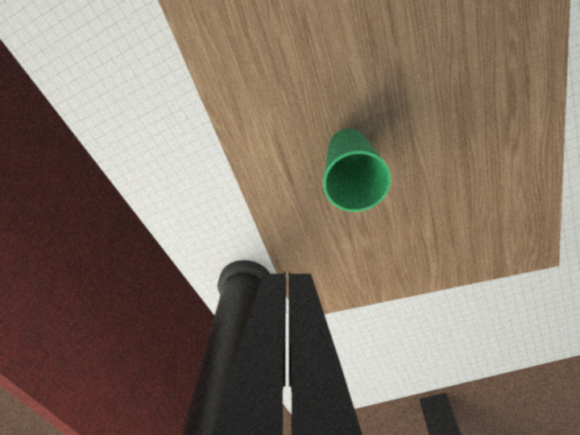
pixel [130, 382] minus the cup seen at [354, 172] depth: 0.194m
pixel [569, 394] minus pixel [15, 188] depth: 1.316m
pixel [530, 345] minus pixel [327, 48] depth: 0.246m
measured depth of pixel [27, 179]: 0.645m
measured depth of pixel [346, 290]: 0.643m
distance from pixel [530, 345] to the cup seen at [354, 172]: 0.496m
